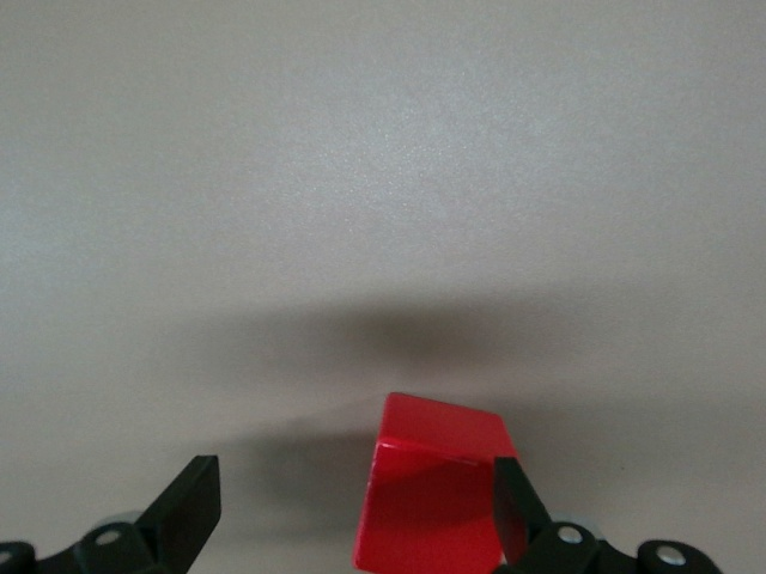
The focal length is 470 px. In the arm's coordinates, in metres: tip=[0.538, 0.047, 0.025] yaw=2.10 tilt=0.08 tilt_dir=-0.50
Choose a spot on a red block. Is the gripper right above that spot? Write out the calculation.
Red block: at (426, 523)
Spot straight below the gripper: (367, 427)
Offset right in the image ≈ 0.025 m
Offset up in the image ≈ -0.013 m
Image right, in the arm's axes = (cos(yaw), sin(yaw)) = (cos(2.10), sin(2.10)) = (-0.505, 0.863)
Image up, in the arm's axes = (-sin(yaw), cos(yaw)) = (-0.863, -0.505)
Move = offset right * image right + offset up * image up = 0.025 * (-0.505, 0.863) + (-0.013) * (-0.863, -0.505) = (-0.001, 0.028) m
Target = tip + move = (0.538, 0.047) + (-0.001, 0.028) = (0.537, 0.075) m
Length of the move = sqrt((-0.001)^2 + 0.028^2) = 0.028 m
Lined up (within 0.02 m)? 0.028 >= 0.02, so no
